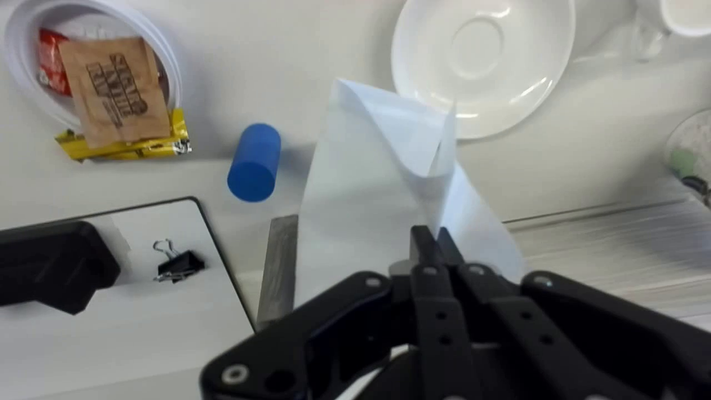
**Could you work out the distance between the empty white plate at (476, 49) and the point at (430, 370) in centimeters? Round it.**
25 centimeters.

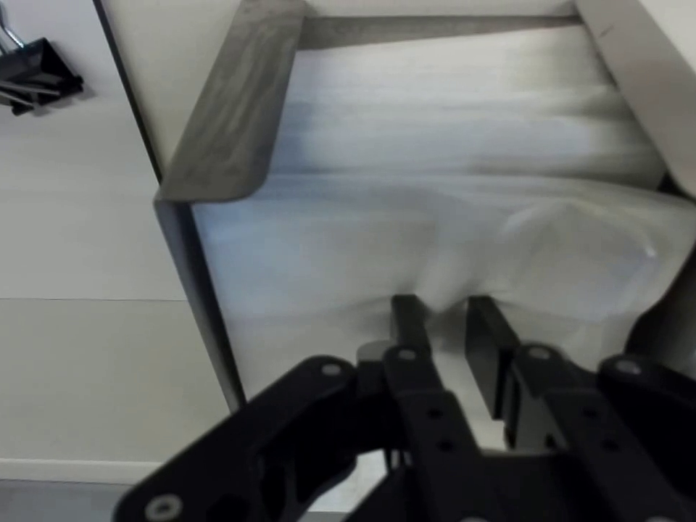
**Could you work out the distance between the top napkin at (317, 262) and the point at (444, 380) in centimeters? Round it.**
7 centimeters.

